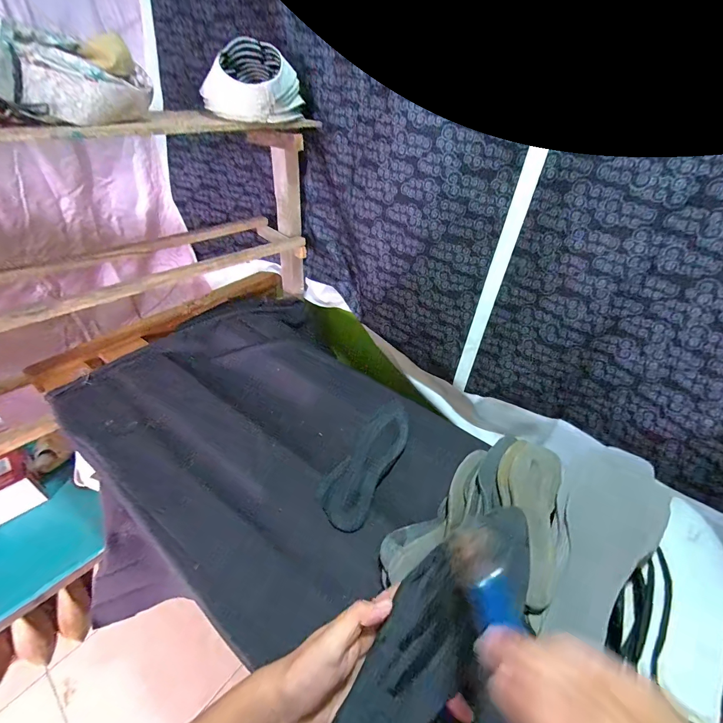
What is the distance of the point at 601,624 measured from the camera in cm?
35.2

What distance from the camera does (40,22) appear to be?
0.832 m

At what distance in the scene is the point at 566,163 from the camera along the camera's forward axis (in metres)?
0.528

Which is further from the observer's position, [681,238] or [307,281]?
[307,281]

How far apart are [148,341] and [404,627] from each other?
0.804m

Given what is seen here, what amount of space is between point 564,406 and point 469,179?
0.502 metres

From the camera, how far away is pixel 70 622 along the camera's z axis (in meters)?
0.851

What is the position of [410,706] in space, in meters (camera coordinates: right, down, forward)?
(0.035, 0.246, 0.240)

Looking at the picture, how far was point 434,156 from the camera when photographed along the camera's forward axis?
60.3 centimetres

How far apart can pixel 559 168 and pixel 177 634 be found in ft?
5.694

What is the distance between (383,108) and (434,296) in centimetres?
36.3

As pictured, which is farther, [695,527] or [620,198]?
[620,198]

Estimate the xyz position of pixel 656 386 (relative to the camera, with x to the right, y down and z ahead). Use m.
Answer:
(0.528, 0.045, 0.602)

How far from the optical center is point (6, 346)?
2.860 ft

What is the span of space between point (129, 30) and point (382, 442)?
4.279ft

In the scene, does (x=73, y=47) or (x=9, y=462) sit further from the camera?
(x=9, y=462)

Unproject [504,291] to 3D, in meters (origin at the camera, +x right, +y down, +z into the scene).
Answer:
(0.286, -0.140, 0.673)

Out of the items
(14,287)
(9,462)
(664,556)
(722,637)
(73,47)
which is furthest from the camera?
(14,287)

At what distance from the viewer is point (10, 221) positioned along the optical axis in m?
0.830

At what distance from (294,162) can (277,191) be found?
0.308 feet

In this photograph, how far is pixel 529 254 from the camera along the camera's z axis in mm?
618

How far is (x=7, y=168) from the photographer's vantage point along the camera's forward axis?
80.4 centimetres

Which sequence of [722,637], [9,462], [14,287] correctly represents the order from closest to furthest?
[722,637], [9,462], [14,287]
